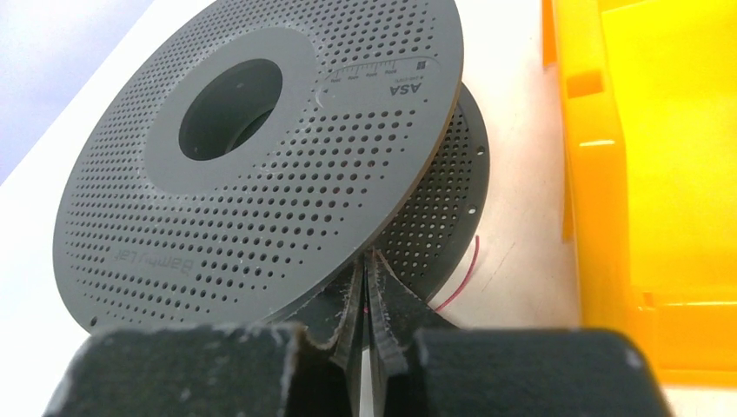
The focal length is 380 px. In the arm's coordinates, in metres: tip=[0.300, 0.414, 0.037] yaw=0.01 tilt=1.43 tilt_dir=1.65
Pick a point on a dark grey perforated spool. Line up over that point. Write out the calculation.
Dark grey perforated spool: pixel (210, 228)
Where the gripper would land: (366, 256)
Gap right in the image ≈ -0.037 m
Gap up in the image ≈ -0.002 m
Image right, in the arm's axes = (cos(yaw), sin(yaw)) = (cos(0.01), sin(0.01)) = (1.000, 0.010)
Image up, in the arm's axes = (-sin(yaw), cos(yaw)) = (-0.010, 1.000)
Move = gap right × image right + gap up × image up = -0.037 × (1.000, 0.010) + (-0.002) × (-0.010, 1.000) = (-0.037, -0.002) m
Goal = tip + move = (0.300, 0.414) + (-0.037, -0.002) = (0.263, 0.412) m
Distance to move = √((-0.037)² + (-0.002)²) = 0.037 m
Lined up already (within 0.02 m)? 0.037 ≥ 0.02, so no
